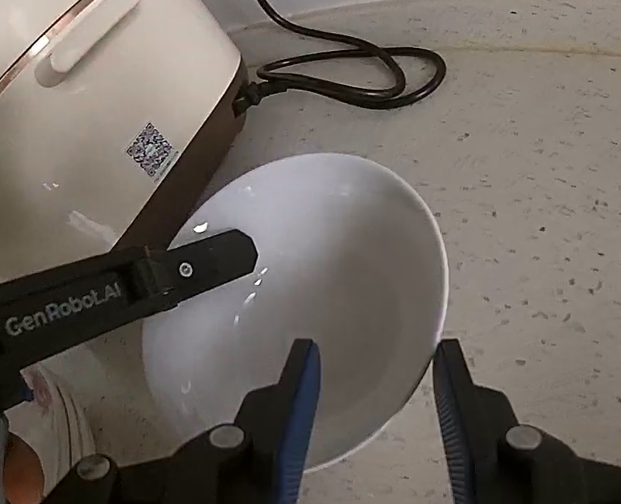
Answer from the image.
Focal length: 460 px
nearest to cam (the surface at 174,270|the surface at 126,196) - the surface at 174,270
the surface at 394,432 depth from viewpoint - 164 millimeters
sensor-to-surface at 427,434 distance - 157 millimeters
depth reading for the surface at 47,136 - 221 millimeters
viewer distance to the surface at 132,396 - 245 millimeters
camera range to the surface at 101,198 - 248 millimeters
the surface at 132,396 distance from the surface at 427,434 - 174 millimeters
